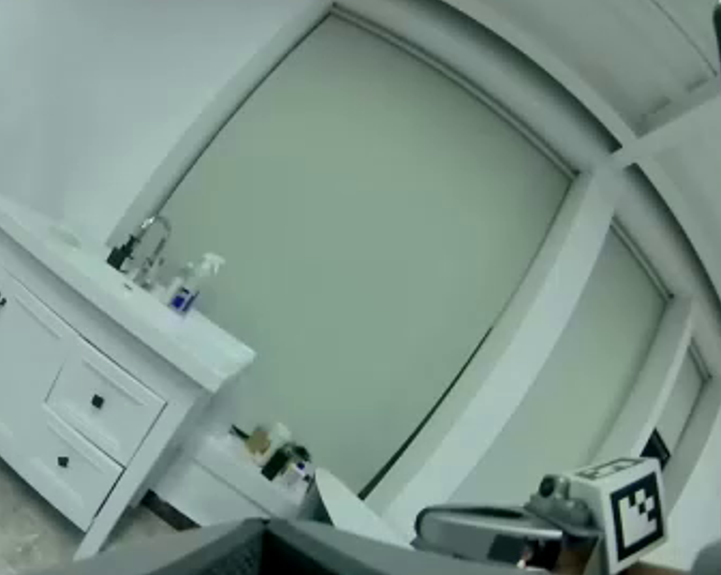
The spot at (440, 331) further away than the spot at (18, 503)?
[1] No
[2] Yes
[2]
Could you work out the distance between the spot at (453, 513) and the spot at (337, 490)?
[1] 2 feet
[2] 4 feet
[1]
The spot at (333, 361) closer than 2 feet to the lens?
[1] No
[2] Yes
[1]
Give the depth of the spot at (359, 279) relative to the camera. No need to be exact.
5 feet
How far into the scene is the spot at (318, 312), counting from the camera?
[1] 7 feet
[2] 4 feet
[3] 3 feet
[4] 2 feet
[2]
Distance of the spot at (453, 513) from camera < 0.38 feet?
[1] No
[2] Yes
[1]
